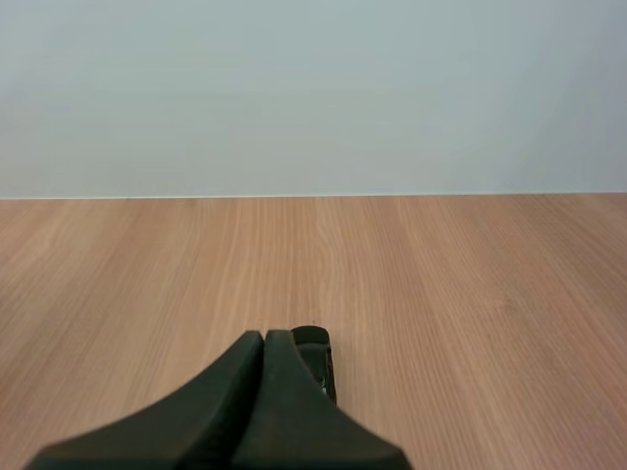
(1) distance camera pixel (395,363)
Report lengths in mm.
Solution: 261
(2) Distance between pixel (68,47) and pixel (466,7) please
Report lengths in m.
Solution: 0.336
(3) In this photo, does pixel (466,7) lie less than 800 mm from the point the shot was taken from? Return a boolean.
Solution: True
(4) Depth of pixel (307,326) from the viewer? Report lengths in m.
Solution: 0.268
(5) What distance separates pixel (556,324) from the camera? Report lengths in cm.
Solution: 28.8
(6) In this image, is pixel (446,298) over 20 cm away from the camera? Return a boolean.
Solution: True
